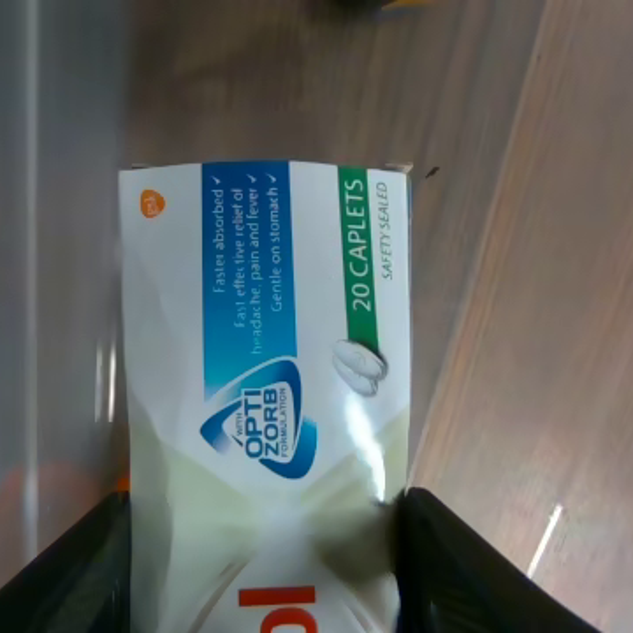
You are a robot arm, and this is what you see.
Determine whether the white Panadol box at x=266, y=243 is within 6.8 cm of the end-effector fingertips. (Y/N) Y
